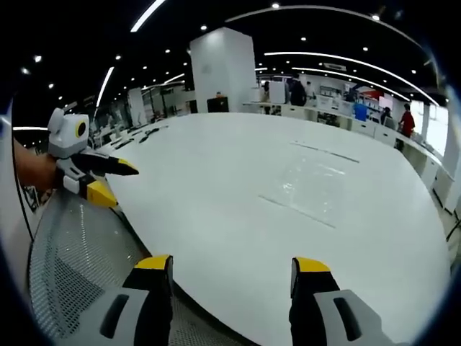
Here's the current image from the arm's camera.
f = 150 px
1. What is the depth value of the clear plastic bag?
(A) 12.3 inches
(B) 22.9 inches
A
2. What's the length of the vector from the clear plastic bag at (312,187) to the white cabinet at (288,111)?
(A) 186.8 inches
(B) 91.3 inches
B
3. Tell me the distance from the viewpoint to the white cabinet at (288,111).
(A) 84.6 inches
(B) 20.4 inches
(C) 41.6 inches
A
